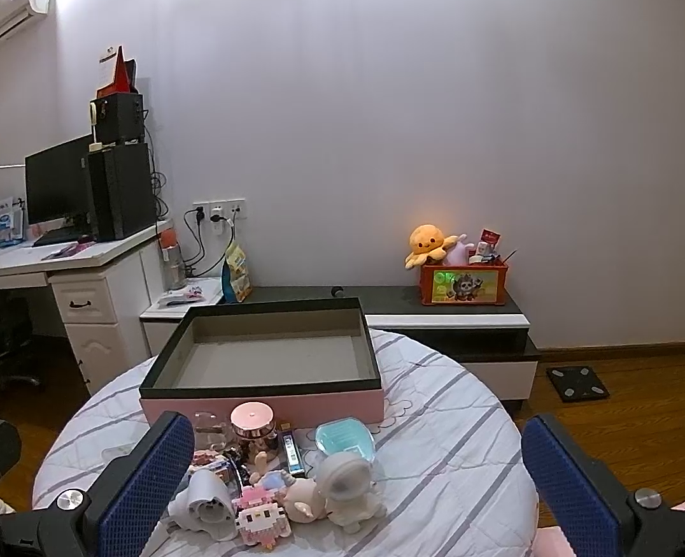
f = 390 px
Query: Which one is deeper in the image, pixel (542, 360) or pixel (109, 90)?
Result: Pixel (542, 360)
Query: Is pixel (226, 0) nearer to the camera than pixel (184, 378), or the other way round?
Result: Pixel (184, 378)
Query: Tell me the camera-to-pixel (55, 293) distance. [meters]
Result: 1.21 metres
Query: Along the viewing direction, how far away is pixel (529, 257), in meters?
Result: 1.57 metres
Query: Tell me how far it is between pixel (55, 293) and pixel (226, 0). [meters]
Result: 1.37 metres
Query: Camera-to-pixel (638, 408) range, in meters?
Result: 1.29 metres
